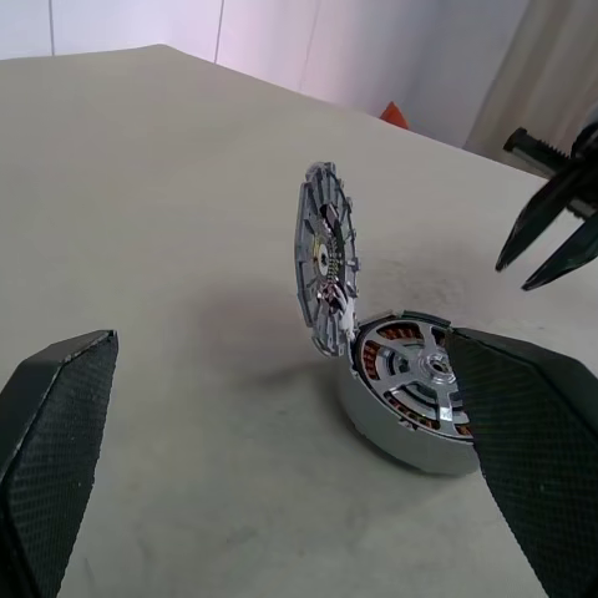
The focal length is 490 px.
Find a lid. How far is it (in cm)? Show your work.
Location: (328, 264)
Endpoints: (327, 163), (327, 354)
Size in the image = 354 − 163 = 191 px
Physical size ≈ 8.3 cm
Distance from the camera = focal length × physical size / size in the image = 490 × 8.3 / 191 = 21.3 cm
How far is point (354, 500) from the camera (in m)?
0.210
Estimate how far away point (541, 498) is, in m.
0.072
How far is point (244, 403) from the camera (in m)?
0.243
